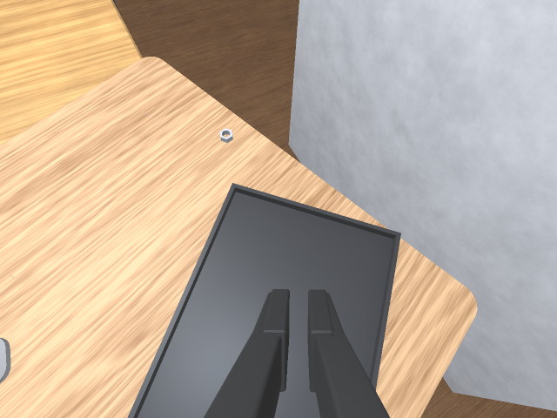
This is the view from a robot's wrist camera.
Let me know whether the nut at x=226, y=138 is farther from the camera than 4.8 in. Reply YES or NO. YES
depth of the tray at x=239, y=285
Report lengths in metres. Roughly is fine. About 0.21 m
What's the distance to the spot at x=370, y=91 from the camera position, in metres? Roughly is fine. About 0.58 m
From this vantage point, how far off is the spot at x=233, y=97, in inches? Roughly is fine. About 47 in
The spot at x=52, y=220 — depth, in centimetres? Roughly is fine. About 23 cm
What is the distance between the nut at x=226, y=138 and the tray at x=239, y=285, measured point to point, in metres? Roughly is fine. About 0.12 m
